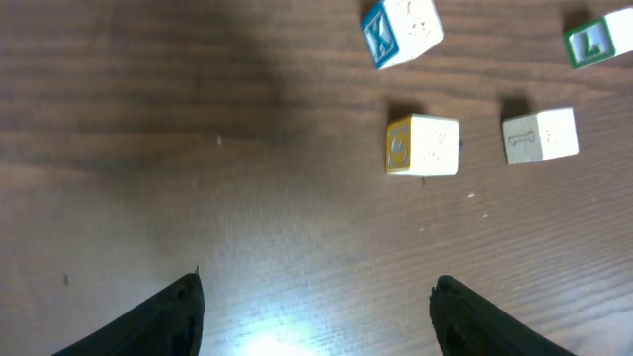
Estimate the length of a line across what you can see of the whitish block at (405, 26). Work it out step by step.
Actual size ≈ 4.2 cm
Opposite edges: (367, 40), (438, 16)
Apparent size = sqrt((438 - 367)^2 + (40 - 16)^2) = 75 px
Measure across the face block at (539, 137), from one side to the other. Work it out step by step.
Actual size ≈ 3.0 cm
Opposite edges: (536, 112), (543, 159)
Apparent size = sqrt((543 - 536)^2 + (159 - 112)^2) = 48 px
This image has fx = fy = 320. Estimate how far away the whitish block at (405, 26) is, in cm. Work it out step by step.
Distance from the camera = focal length * actual size / apparent size = 320 * 4.2 / 75 = 17.9 cm
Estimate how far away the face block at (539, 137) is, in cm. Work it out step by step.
Distance from the camera = focal length * actual size / apparent size = 320 * 3.0 / 48 = 20.0 cm
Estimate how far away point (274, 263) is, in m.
0.179
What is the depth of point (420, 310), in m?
0.204
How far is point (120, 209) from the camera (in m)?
0.159
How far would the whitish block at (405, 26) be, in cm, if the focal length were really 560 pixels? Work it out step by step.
Distance from the camera = focal length * actual size / apparent size = 560 * 4.2 / 75 = 31.4 cm
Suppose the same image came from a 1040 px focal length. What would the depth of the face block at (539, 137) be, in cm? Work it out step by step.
Distance from the camera = focal length * actual size / apparent size = 1040 * 3.0 / 48 = 65.0 cm
